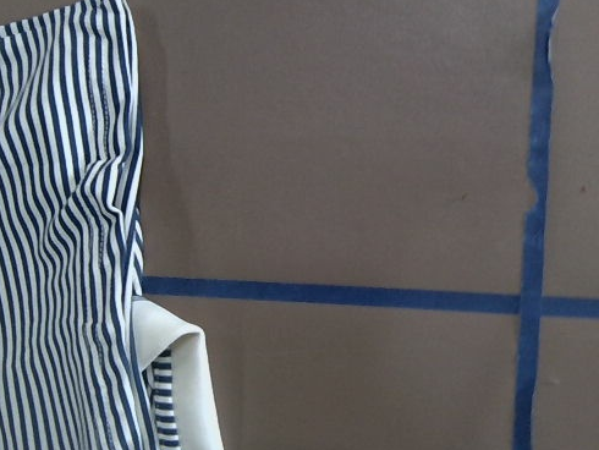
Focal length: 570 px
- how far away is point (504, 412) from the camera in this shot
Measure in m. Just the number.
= 0.269
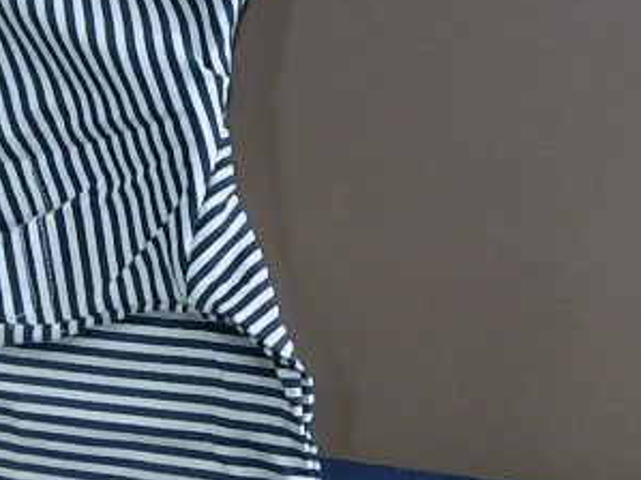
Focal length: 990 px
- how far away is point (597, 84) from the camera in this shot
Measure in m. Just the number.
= 0.323
